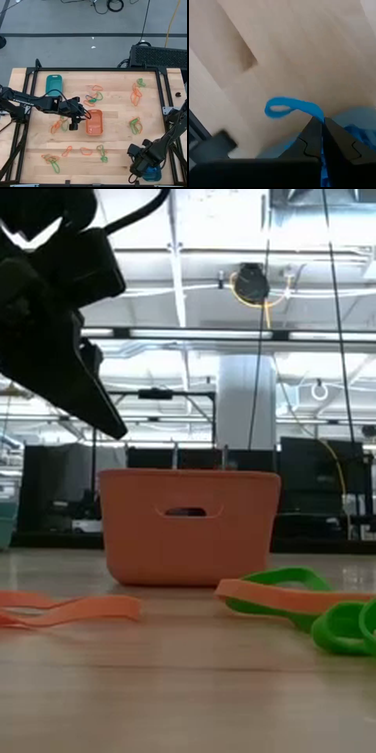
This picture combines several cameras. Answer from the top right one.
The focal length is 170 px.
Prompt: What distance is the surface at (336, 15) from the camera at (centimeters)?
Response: 12.4 centimeters

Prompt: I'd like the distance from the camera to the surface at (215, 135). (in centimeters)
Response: 18.2 centimeters

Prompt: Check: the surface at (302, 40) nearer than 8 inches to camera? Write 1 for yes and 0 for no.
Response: 1

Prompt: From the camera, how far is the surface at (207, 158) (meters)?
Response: 0.192 meters

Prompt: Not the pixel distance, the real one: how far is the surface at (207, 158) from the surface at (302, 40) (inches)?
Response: 6.2 inches

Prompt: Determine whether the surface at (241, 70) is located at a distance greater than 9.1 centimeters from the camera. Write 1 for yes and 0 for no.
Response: 1

